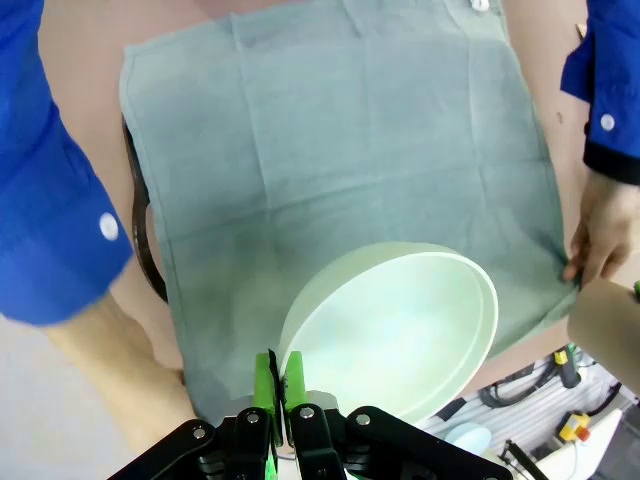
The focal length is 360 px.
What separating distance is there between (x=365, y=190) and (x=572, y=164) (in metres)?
0.305

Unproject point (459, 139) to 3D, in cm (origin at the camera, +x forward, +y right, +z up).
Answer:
(34.3, 15.2, 11.2)

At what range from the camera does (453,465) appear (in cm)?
7.8

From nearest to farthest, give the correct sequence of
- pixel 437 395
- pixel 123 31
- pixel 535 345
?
pixel 437 395
pixel 123 31
pixel 535 345

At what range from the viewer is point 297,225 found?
33.5 cm

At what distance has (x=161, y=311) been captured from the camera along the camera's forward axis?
34.0 cm

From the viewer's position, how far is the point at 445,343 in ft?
0.553

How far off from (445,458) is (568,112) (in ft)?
1.553

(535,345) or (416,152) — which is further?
(535,345)

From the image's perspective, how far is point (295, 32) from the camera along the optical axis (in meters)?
0.291

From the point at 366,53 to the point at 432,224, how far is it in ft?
0.596

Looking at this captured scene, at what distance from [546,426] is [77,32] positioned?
4.047 feet

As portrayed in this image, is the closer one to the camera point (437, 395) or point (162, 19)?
point (437, 395)

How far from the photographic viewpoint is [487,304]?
5.78 inches

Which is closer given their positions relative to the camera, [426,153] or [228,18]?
[228,18]

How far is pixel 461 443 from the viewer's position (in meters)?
0.620

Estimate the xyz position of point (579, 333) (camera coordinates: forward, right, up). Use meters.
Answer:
(0.243, 0.227, -0.073)

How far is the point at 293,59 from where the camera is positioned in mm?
294

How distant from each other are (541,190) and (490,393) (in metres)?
0.480

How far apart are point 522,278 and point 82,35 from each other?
0.529 metres

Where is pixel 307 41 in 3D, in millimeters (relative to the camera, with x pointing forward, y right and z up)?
(294, -4, 187)

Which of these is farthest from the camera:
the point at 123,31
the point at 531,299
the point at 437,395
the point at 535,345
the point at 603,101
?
the point at 535,345

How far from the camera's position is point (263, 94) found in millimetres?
298
